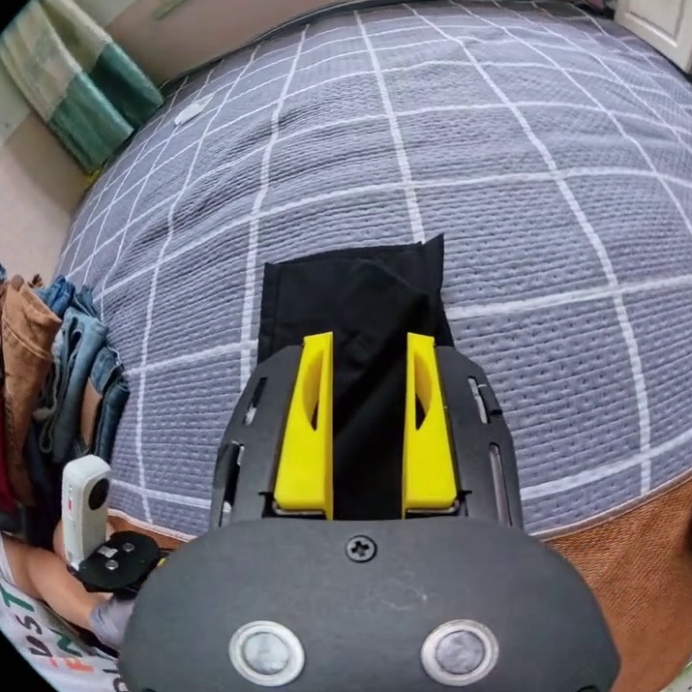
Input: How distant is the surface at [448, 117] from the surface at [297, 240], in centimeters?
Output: Around 25.6 cm, point to point.
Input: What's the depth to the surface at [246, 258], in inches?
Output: The camera is 11.2 in from the surface at [246, 258].
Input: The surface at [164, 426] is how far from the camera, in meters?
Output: I'd say 0.274 m.
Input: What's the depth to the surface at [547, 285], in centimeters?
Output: 18.5 cm, roughly.
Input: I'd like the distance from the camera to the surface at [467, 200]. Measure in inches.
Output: I'd say 8.9 in.
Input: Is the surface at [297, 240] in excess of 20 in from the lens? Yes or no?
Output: no
